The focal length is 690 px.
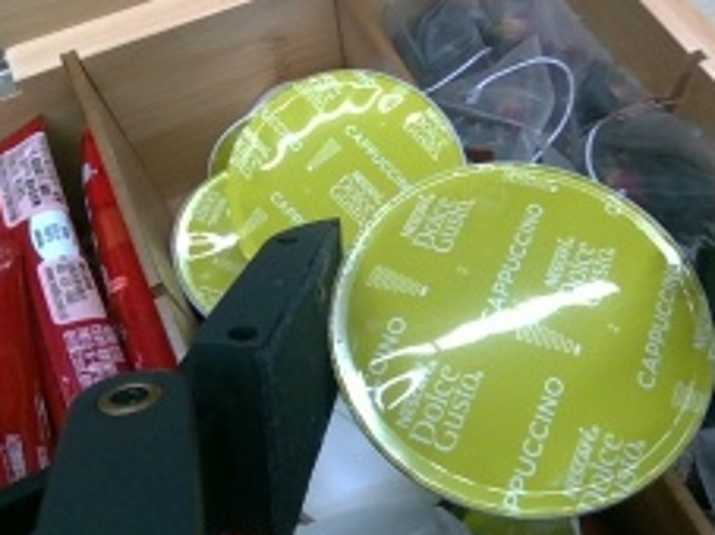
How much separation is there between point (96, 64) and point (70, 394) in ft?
0.280

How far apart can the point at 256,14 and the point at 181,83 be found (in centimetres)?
2.9

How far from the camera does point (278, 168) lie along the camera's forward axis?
0.513ft

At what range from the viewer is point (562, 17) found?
177 mm

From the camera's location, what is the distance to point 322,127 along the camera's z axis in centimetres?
15.6

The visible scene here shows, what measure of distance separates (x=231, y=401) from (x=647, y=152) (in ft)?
0.435

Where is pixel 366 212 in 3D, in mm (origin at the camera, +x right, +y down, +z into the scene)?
(3, -12, 151)

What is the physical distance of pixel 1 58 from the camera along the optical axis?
0.591 ft

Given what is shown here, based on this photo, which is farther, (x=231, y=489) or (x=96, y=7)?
(x=96, y=7)

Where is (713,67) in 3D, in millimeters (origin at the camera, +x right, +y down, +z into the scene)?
(89, -50, 159)

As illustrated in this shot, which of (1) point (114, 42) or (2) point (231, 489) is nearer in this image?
(2) point (231, 489)

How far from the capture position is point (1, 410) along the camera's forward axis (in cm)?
13.3

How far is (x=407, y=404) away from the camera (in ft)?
0.255

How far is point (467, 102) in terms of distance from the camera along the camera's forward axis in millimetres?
174

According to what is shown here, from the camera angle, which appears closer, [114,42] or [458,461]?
[458,461]

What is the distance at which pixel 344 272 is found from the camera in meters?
0.087

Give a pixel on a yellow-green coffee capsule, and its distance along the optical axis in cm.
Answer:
(521, 335), 7.9 cm
